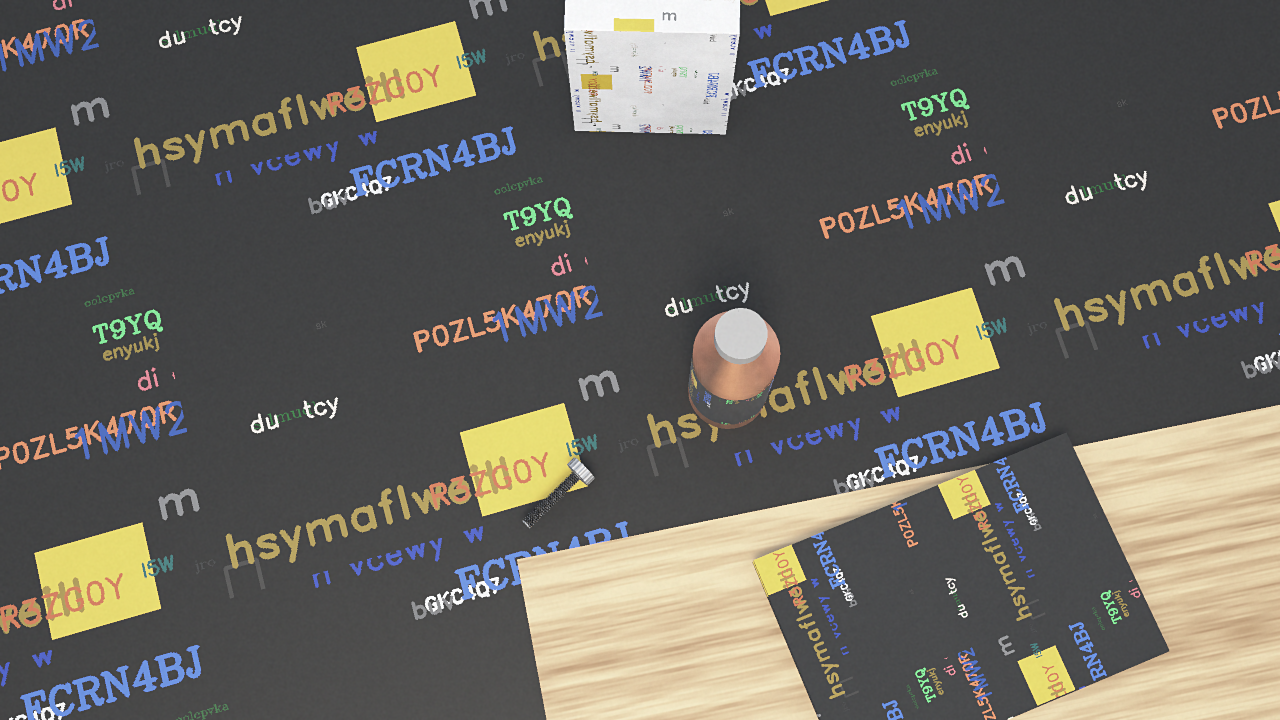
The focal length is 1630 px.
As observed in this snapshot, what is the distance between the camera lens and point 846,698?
1.017 metres

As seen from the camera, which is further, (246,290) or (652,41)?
(246,290)

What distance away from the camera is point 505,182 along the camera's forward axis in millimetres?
1109

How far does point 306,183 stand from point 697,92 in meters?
0.275

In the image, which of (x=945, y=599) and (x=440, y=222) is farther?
(x=440, y=222)

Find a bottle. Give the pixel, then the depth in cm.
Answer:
[732,368], 94.7 cm

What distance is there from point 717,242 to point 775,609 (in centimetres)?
24.9

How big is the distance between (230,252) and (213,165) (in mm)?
64

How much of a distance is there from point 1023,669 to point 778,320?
27.3cm

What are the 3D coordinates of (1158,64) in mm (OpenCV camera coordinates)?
(358, -204, 1128)

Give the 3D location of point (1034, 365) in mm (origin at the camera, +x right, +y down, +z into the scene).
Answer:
(261, 4, 1079)

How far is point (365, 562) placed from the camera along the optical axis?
3.440ft

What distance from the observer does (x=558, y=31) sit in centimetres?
113.4

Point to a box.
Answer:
(651, 64)

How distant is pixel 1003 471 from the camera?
105.1cm

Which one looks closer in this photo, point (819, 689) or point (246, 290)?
point (819, 689)

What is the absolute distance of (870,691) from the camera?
1018 mm

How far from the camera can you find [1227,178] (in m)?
1.109

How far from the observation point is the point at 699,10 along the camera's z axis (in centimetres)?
96.2
